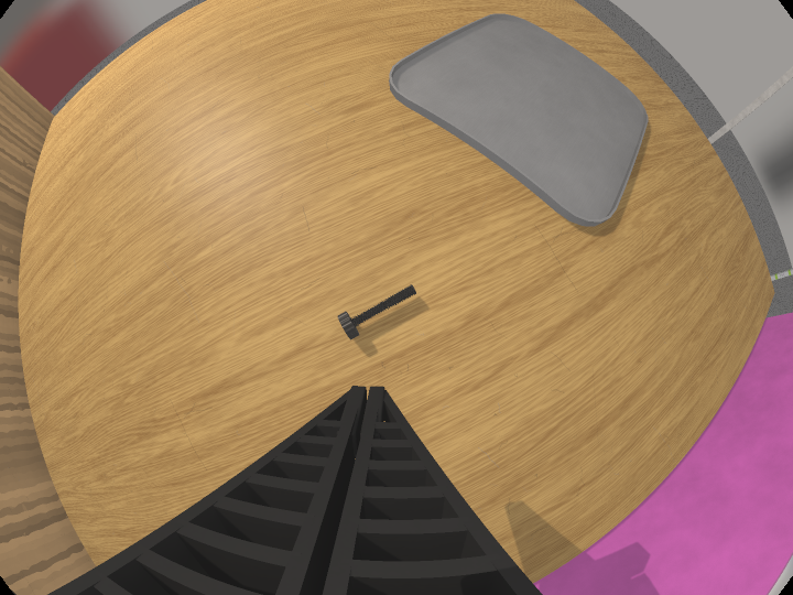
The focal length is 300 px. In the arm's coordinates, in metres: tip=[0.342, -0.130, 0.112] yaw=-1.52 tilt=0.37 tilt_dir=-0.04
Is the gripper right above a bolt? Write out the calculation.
Bolt: pixel (351, 324)
Where the gripper would land: (380, 372)
Error right in the picture ≈ -0.018 m
Error up in the picture ≈ 0.034 m
Picture right, in the arm's axes = (cos(yaw), sin(yaw)) = (cos(-1.52), sin(-1.52)) = (0.051, -0.999)
Picture up, in the arm's axes = (-sin(yaw), cos(yaw)) = (0.999, 0.051)
Move = error right × picture right + error up × picture up = -0.018 × (0.051, -0.999) + 0.034 × (0.999, 0.051) = (0.033, 0.020) m
Goal = tip + move = (0.342, -0.130) + (0.033, 0.020) = (0.375, -0.110) m
Distance to move = √(0.033² + 0.020²) = 0.039 m
Lined up (within 0.02 m)? 0.039 ≥ 0.02, so no
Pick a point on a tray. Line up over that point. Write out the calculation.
Tray: pixel (530, 110)
Where the gripper would land: (380, 372)
Error right in the picture ≈ 0.153 m
Error up in the picture ≈ 0.257 m
Picture right, in the arm's axes = (cos(yaw), sin(yaw)) = (cos(-1.52), sin(-1.52)) = (0.051, -0.999)
Picture up, in the arm's axes = (-sin(yaw), cos(yaw)) = (0.999, 0.051)
Move = error right × picture right + error up × picture up = 0.153 × (0.051, -0.999) + 0.257 × (0.999, 0.051) = (0.265, -0.140) m
Goal = tip + move = (0.342, -0.130) + (0.265, -0.140) = (0.607, -0.270) m
Distance to move = √(0.265² + (-0.140)²) = 0.300 m
Lined up before the move (within 0.02 m)? 0.300 ≥ 0.02, so no
